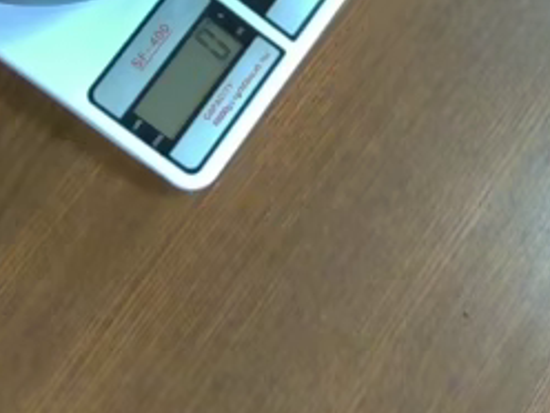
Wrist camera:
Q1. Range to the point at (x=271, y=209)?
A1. 31.5 cm.

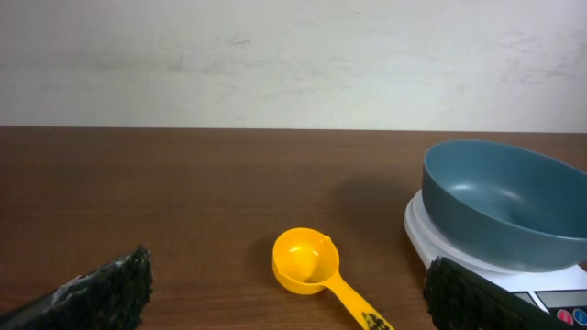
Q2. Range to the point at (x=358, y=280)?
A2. 30.0 cm.

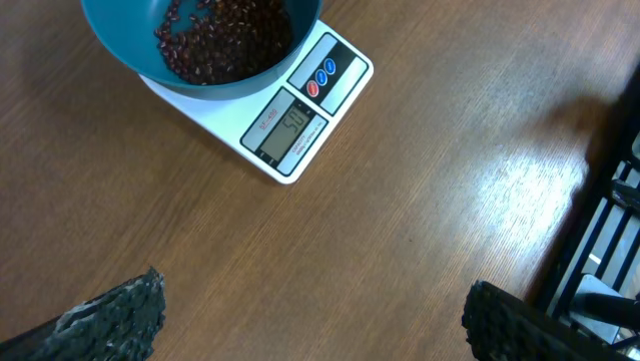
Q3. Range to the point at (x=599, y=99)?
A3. 36.5 cm.

